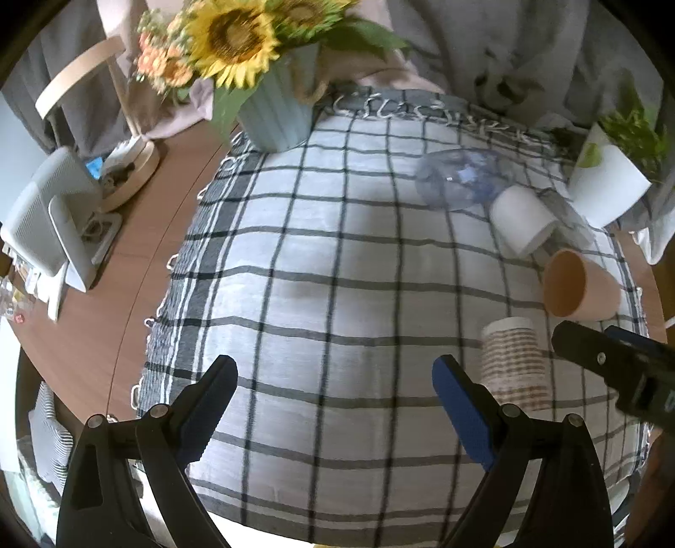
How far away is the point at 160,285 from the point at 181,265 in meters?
0.038

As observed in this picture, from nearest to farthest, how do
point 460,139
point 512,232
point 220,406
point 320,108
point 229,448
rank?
1. point 220,406
2. point 229,448
3. point 512,232
4. point 460,139
5. point 320,108

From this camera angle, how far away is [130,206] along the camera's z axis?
329 mm

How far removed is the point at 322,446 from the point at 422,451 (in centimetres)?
8.3

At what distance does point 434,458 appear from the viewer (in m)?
0.169

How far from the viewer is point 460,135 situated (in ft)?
1.132

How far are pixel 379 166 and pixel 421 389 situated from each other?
0.888ft

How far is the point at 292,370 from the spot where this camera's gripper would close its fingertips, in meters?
0.094

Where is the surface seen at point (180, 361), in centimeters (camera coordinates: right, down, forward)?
(-15.1, 7.4, 21.3)

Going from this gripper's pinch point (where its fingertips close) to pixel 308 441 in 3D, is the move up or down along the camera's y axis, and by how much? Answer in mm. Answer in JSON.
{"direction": "down", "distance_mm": 91}

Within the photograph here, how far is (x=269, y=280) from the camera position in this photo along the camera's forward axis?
245 mm

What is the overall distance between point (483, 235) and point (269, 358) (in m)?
0.263

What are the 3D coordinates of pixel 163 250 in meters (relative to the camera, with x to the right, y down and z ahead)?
(-0.222, -0.046, 0.279)

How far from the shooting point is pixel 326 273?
246 millimetres

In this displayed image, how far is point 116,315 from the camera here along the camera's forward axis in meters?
0.242

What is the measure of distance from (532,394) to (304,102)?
15.15 inches

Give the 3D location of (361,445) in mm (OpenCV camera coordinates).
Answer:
(21, 128, 180)

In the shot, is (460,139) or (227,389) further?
(460,139)

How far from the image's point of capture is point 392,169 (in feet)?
1.018

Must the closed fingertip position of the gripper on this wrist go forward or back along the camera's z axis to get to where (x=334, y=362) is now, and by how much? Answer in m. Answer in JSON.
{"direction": "forward", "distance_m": 0.080}

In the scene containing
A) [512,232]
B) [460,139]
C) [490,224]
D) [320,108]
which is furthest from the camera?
[320,108]

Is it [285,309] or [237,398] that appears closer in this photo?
[237,398]

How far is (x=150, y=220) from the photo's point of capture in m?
0.307

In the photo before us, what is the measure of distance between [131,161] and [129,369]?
38.5 centimetres

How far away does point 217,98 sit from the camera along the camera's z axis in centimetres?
19.9

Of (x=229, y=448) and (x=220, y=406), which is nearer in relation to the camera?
(x=220, y=406)

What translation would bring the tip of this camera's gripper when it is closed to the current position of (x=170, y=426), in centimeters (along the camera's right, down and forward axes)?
(-5.0, 0.8, -7.2)
